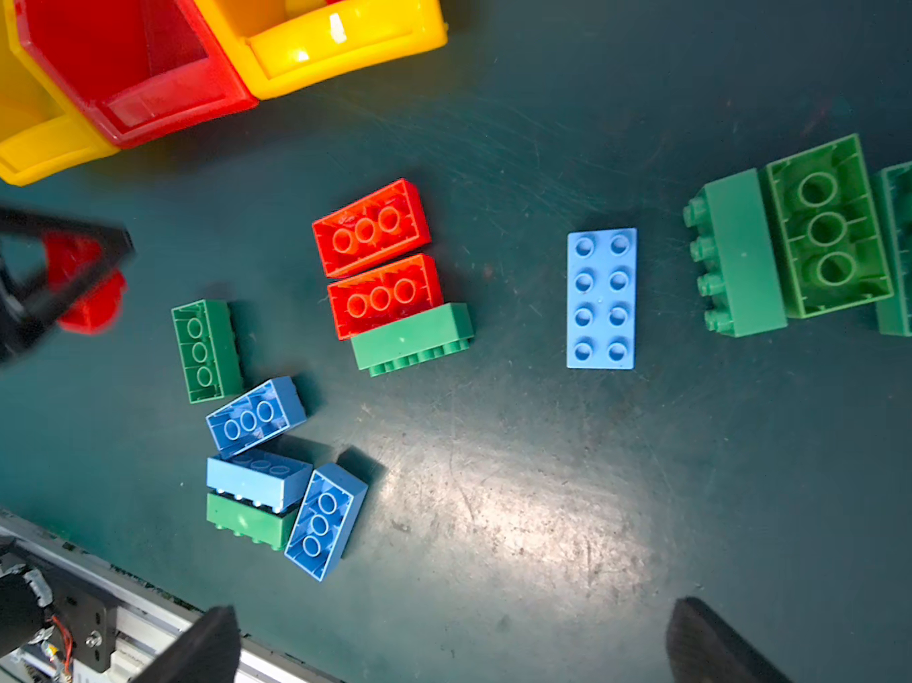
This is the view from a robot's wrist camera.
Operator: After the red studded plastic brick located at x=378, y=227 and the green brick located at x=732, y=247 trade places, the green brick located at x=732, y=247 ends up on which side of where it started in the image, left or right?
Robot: Left
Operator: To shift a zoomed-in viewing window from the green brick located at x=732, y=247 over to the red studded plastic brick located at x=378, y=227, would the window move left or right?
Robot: Left
